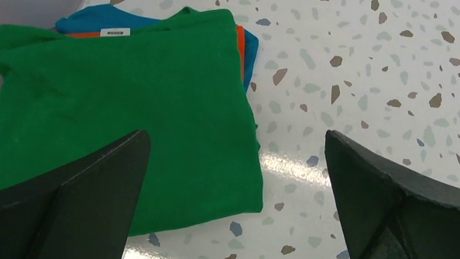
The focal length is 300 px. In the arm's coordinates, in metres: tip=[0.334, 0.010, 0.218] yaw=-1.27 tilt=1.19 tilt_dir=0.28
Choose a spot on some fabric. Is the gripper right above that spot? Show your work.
Fabric: pixel (76, 94)
Where the gripper would land: (232, 165)
Error right in the image ≈ -0.146 m
Error up in the image ≈ 0.060 m
Image right, in the arm's axes = (cos(yaw), sin(yaw)) = (cos(-1.27), sin(-1.27)) = (0.296, -0.955)
Image up, in the arm's axes = (-sin(yaw), cos(yaw)) = (0.955, 0.296)
Move = error right × image right + error up × image up = -0.146 × (0.296, -0.955) + 0.060 × (0.955, 0.296) = (0.014, 0.157) m
Goal = tip + move = (0.334, 0.010) + (0.014, 0.157) = (0.348, 0.167) m
Distance to move = √(0.014² + 0.157²) = 0.158 m
Lined up (within 0.02 m)? 0.158 ≥ 0.02, so no
